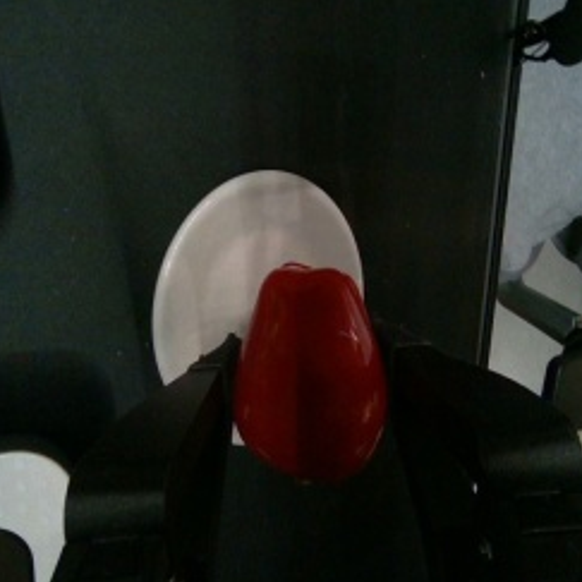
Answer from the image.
<question>What is the direct line distance between the small plate at (250, 264) and point (68, 128) in mm? Format: JSON</question>
<answer>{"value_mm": 84}</answer>
<question>Is the gap between the camera and the small plate at (250, 264) smaller than 400mm? Format: JSON</question>
<answer>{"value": true}</answer>
<question>Work out how far point (168, 322) is from point (116, 197). Measure in mm. Format: JSON</question>
<answer>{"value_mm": 46}</answer>
<question>Need depth of point (209, 132) from the camera. Measure in mm. Format: JSON</question>
<answer>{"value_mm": 168}</answer>
